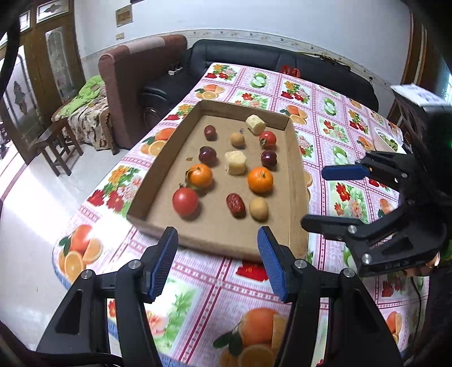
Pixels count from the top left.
What's the depth to the cardboard tray at [215, 232]?
Options: 8.1 in | 36.7 in | 13.4 in | 22.2 in
8.1 in
The pale yellow peeled chunk at [236, 159] width?
Options: 3.7 in | 1.1 in | 2.0 in
1.1 in
How far is the cardboard tray at [215, 232] from the pale yellow peeled chunk at [236, 159]?
Options: 4.2 in | 3.0 in
4.2 in
